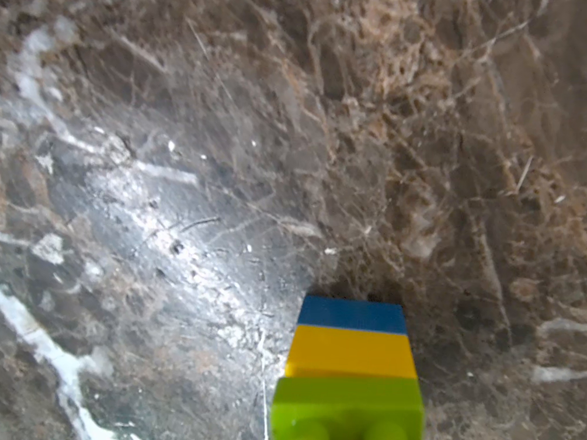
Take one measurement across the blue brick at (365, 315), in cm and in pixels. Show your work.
Actual size ~ 3.1 cm
Edges: (301, 309), (405, 320)
Size in the image = sqrt((405 - 301)**2 + (320 - 309)**2) = 105 px
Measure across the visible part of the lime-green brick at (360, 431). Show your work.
Actual size ~ 3.2 cm
Edges: (271, 431), (421, 432)
Size in the image = sqrt((421 - 271)**2 + (432 - 431)**2) = 150 px
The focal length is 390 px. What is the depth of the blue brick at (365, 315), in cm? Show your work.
Distance from the camera = focal length * actual size / size in the image = 390 * 3.1 / 105 = 11.5 cm
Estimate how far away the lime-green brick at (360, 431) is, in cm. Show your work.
Distance from the camera = focal length * actual size / size in the image = 390 * 3.2 / 150 = 8.3 cm
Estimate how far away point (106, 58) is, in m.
0.110
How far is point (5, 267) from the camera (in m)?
0.129
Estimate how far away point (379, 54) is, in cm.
10.8
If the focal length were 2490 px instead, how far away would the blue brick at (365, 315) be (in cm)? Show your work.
Distance from the camera = focal length * actual size / size in the image = 2490 * 3.1 / 105 = 73.5 cm
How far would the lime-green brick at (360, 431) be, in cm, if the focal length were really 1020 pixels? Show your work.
Distance from the camera = focal length * actual size / size in the image = 1020 * 3.2 / 150 = 21.8 cm
